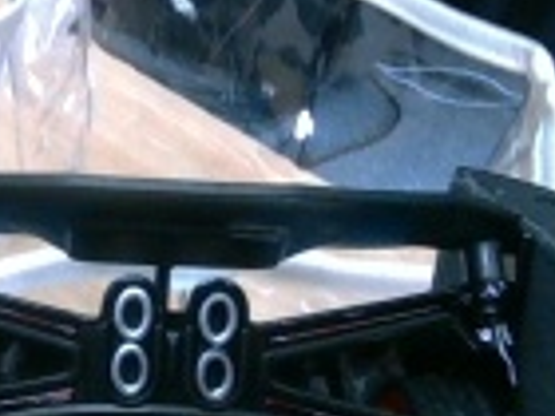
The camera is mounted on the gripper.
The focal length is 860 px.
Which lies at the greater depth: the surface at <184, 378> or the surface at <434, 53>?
the surface at <434, 53>

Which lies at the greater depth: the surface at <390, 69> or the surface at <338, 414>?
the surface at <390, 69>

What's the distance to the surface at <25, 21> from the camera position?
34.7cm

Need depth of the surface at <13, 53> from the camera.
34.3cm

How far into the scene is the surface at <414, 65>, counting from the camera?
34.9cm

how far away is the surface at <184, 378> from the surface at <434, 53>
26.9cm

